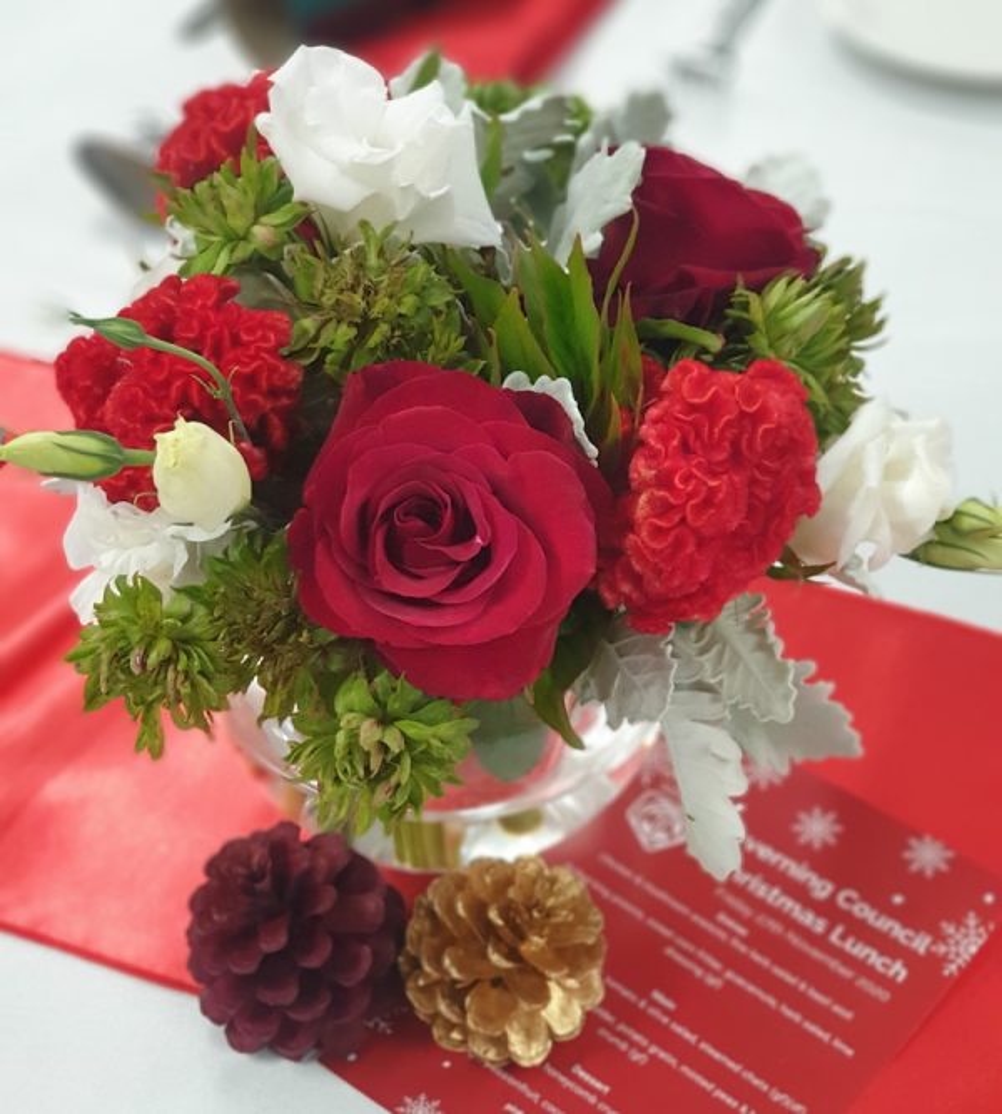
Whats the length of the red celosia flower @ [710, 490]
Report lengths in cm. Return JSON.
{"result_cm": 7.2}

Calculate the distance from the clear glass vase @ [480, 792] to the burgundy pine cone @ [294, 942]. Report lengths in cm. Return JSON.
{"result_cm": 7.9}

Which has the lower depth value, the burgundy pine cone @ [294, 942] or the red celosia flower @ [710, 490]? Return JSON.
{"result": "red celosia flower"}

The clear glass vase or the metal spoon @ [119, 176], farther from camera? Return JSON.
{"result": "metal spoon"}

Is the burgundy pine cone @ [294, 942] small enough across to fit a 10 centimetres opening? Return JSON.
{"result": true}

